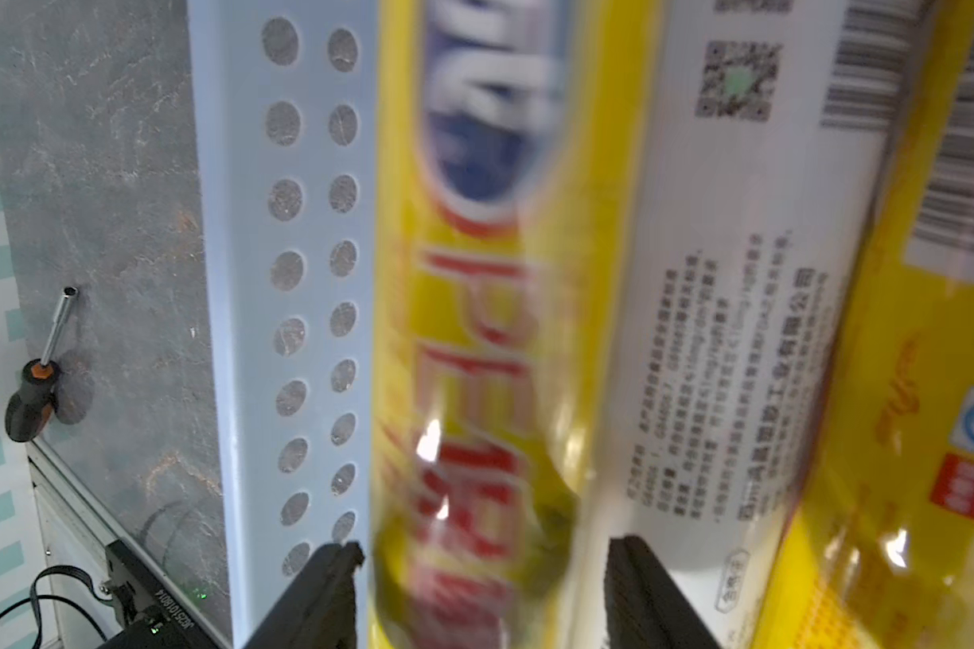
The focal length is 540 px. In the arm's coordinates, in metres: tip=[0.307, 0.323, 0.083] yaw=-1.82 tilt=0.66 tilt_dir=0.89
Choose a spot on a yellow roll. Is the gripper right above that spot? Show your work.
Yellow roll: at (468, 314)
Spot straight below the gripper: (478, 587)
Error right in the image ≈ 0.003 m
Error up in the image ≈ 0.048 m
Image right, in the arm's axes = (cos(yaw), sin(yaw)) = (cos(-1.82), sin(-1.82)) = (-0.247, -0.969)
Image up, in the arm's axes = (-sin(yaw), cos(yaw)) = (0.969, -0.247)
Move = error right · image right + error up · image up = 0.003 · (-0.247, -0.969) + 0.048 · (0.969, -0.247) = (0.046, -0.015) m
New position = tip + move = (0.307, 0.323) + (0.046, -0.015) = (0.353, 0.308) m
Length of the move = √(0.046² + (-0.015)²) = 0.048 m
Lined up (within 0.02 m)? 0.048 ≥ 0.02, so no
